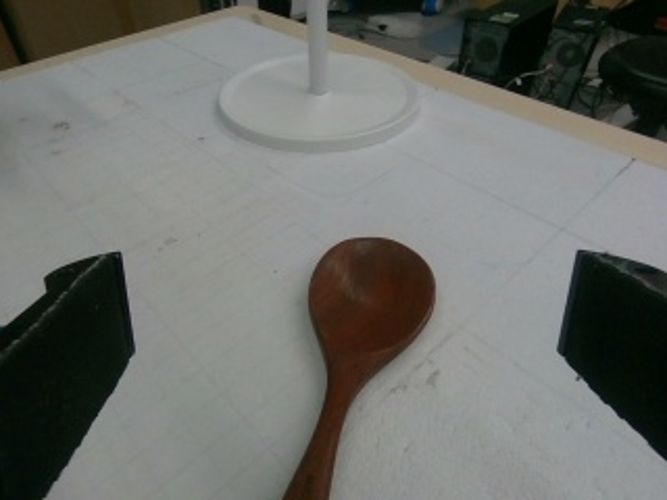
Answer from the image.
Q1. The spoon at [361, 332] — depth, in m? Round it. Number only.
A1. 0.25

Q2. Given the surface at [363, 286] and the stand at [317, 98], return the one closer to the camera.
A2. surface at [363, 286]

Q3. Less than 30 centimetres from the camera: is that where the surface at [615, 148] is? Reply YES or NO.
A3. NO

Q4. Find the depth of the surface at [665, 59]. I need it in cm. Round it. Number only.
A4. 109

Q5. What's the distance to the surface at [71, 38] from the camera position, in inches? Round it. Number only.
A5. 31

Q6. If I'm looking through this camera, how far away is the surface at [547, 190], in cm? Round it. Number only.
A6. 36

